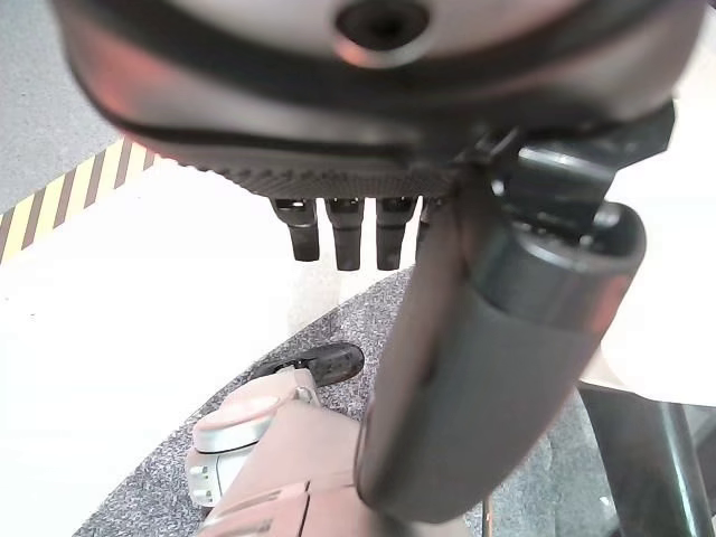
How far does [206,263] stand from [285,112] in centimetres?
67.5

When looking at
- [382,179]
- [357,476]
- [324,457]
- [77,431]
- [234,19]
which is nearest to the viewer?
[234,19]

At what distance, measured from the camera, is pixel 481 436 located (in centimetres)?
7.9

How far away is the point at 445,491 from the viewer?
88 mm

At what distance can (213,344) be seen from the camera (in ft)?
2.057

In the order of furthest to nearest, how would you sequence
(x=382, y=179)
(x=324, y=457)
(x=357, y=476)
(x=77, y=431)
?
(x=77, y=431) > (x=324, y=457) > (x=357, y=476) > (x=382, y=179)

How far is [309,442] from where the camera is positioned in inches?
7.83

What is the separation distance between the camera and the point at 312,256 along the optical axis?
0.617ft

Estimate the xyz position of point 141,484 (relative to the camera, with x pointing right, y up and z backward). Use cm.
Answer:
(-39.0, -34.0, -56.4)

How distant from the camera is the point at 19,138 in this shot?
65.2cm

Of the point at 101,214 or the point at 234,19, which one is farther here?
the point at 101,214

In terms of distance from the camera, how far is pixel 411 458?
8.6cm

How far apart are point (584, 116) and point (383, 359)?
0.078 meters

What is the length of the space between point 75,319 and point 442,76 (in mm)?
794

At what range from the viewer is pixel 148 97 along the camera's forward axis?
0.051 metres

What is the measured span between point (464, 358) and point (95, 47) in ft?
0.254

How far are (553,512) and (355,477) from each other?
26.82 inches

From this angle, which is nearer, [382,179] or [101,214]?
[382,179]

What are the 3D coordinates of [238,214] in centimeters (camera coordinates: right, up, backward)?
(-27.2, 13.3, -67.6)

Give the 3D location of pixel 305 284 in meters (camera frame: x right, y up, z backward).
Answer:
(-0.136, -0.007, -0.666)

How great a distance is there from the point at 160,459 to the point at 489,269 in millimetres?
711

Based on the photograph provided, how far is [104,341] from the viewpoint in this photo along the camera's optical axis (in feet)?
1.995

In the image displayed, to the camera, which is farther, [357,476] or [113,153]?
[113,153]
